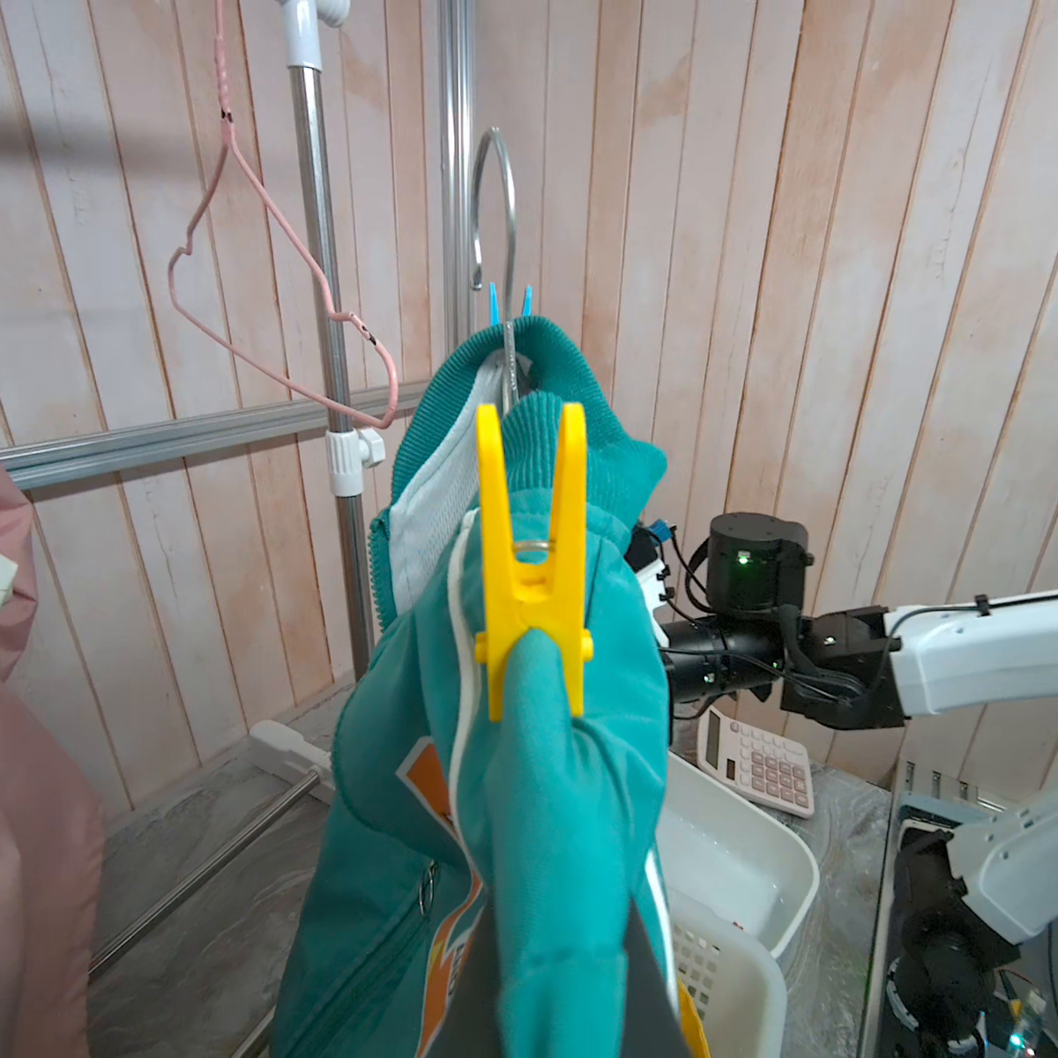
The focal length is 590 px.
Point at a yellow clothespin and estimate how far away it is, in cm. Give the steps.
Position in the image: (530, 577)
Opposite edges: (483, 563), (585, 561)
Apparent span = sqrt((585 - 483)**2 + (563 - 561)**2) = 102 px
True span ~ 1.7 cm
Distance from the camera = focal length * true span / apparent span = 590 * 1.7 / 102 = 9.8 cm
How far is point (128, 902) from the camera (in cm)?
55.0
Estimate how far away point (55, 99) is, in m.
0.505
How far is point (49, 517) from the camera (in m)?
0.559
